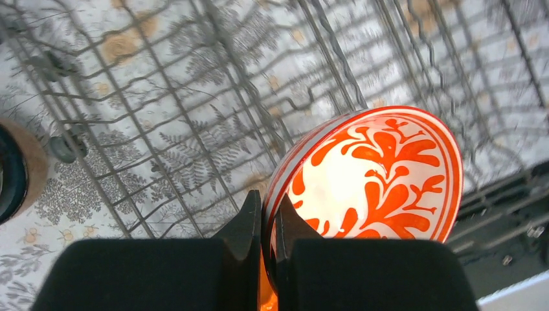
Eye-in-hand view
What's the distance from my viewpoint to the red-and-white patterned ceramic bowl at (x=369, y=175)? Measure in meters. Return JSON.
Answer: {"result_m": 0.177}
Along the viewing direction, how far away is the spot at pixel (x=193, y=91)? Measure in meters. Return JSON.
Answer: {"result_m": 0.338}
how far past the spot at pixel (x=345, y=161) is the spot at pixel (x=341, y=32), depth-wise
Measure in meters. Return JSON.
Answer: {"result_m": 0.164}
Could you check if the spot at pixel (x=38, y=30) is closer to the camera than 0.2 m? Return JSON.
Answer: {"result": false}
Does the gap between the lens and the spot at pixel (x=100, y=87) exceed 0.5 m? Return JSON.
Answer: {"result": false}
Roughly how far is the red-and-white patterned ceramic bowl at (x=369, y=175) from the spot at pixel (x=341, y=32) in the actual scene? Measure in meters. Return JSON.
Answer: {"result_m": 0.228}
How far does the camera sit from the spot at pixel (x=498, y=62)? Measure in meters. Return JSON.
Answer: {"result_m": 0.347}
